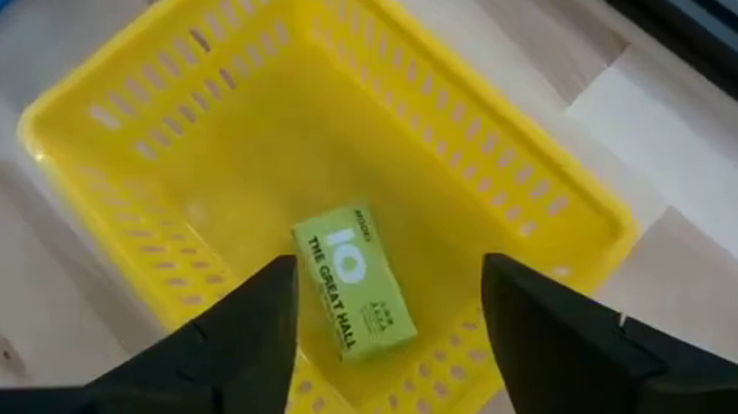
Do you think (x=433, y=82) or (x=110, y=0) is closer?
(x=433, y=82)

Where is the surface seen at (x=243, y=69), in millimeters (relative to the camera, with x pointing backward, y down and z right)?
(-199, -55, -50)

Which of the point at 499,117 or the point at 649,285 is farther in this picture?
the point at 649,285

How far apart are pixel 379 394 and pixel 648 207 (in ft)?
0.41

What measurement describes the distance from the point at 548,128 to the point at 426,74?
70 millimetres

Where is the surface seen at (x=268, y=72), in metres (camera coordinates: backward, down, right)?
(-0.208, -0.056, -0.042)

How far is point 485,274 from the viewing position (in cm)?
10.9

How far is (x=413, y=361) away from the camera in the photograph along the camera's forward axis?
185 mm

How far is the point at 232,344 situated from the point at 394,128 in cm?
14.7

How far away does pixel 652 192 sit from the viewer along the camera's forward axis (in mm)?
201

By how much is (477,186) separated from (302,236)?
6.7cm

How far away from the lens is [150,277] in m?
0.14

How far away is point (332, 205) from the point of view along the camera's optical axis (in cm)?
20.0

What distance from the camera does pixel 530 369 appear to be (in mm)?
87

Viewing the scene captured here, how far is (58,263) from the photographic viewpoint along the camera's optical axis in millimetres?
198

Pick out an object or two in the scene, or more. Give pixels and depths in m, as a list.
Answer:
- green stapler box (357, 302): 0.175 m

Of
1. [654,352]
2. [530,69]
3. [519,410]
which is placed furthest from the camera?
[530,69]

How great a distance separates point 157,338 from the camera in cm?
19.1
